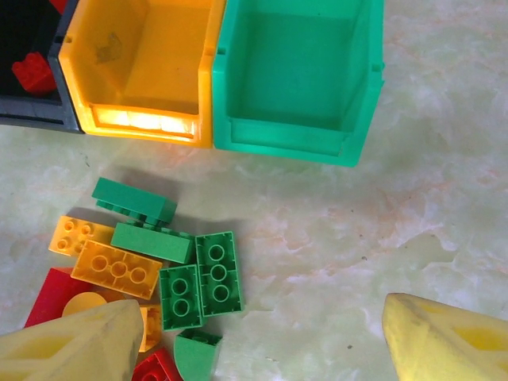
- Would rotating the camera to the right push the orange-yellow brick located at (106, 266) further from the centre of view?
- yes
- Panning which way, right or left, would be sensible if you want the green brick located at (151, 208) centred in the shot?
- left
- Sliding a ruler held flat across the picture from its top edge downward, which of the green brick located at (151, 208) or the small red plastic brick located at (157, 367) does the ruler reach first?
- the green brick
